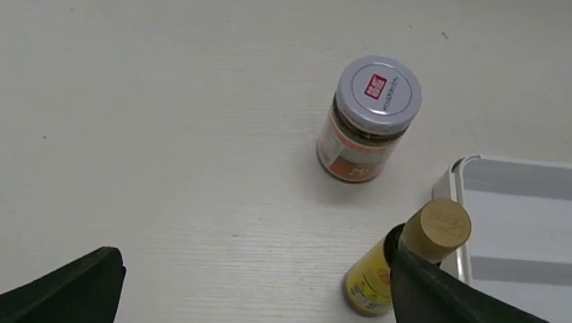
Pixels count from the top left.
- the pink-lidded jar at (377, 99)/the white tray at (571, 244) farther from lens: white tray
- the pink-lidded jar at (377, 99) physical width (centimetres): 5.6
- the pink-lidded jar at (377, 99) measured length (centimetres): 10.5
